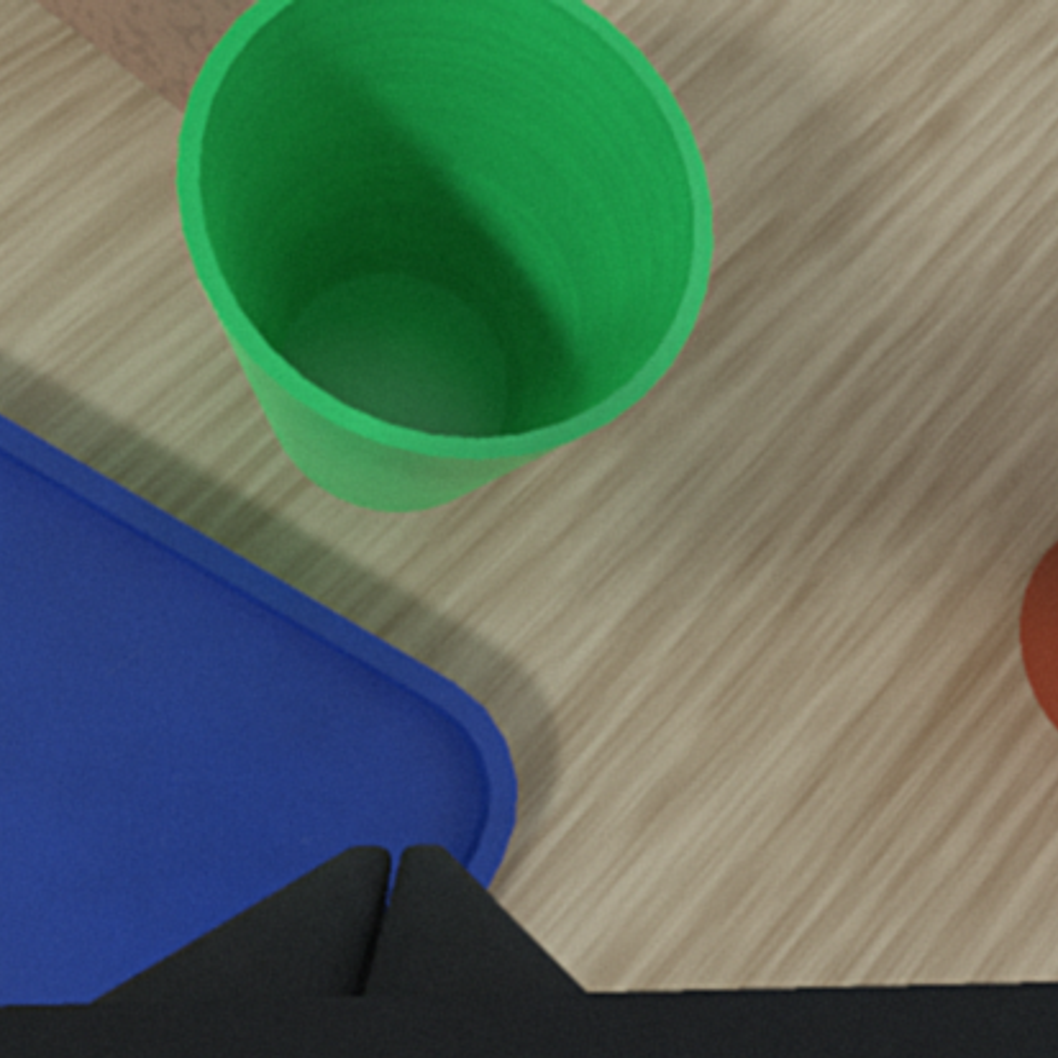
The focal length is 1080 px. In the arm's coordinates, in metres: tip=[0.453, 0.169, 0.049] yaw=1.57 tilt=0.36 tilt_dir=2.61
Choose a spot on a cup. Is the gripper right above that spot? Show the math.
Cup: pixel (441, 231)
Where the gripper would land: (345, 829)
Error right in the picture ≈ 0.017 m
Error up in the picture ≈ 0.119 m
Picture right, in the arm's axes = (cos(yaw), sin(yaw)) = (cos(1.57), sin(1.57)) = (0.001, 1.000)
Picture up, in the arm's axes = (-sin(yaw), cos(yaw)) = (-1.000, 0.001)
Move = error right × picture right + error up × picture up = 0.017 × (0.001, 1.000) + 0.119 × (-1.000, 0.001) = (-0.119, 0.017) m
New position = tip + move = (0.453, 0.169) + (-0.119, 0.017) = (0.334, 0.186) m
Length of the move = √((-0.119)² + 0.017²) = 0.120 m
Lined up (within 0.02 m)? 0.120 ≥ 0.02, so no
